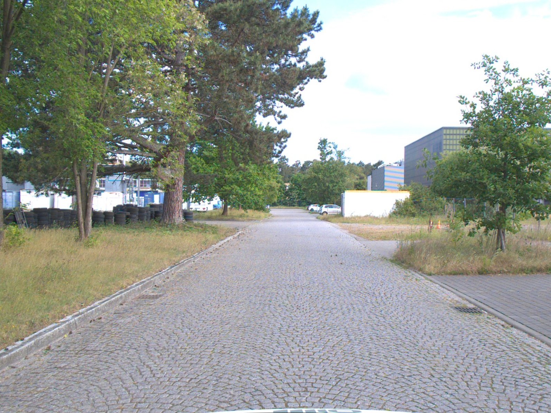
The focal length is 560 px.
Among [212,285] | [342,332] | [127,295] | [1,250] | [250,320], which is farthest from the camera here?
[1,250]

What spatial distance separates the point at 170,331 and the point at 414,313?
371cm

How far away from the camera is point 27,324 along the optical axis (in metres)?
6.63

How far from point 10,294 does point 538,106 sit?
43.8 feet

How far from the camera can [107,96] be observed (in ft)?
51.8

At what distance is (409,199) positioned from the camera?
2044 inches

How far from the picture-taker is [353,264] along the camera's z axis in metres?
15.3

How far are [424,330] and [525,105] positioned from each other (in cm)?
985

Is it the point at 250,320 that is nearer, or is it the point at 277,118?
the point at 250,320

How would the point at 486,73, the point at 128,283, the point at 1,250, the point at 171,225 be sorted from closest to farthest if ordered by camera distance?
the point at 128,283, the point at 1,250, the point at 486,73, the point at 171,225

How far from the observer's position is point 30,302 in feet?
24.5

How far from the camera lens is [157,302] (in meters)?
9.44

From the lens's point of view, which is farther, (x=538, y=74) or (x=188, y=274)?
(x=538, y=74)

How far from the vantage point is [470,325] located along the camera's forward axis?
7754 millimetres

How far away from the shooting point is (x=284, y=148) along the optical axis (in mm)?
32361

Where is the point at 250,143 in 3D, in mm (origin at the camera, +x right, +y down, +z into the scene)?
(-1462, -3522, 32783)

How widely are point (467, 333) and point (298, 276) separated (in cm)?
572

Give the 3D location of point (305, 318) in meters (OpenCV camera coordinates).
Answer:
(0.42, 1.49, 7.77)

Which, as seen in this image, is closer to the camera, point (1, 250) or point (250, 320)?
point (250, 320)

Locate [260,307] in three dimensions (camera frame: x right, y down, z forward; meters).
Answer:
(-0.24, 1.50, 8.70)

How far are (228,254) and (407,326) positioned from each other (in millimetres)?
11609

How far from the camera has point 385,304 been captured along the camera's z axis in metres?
9.20

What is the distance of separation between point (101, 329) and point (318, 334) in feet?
9.34
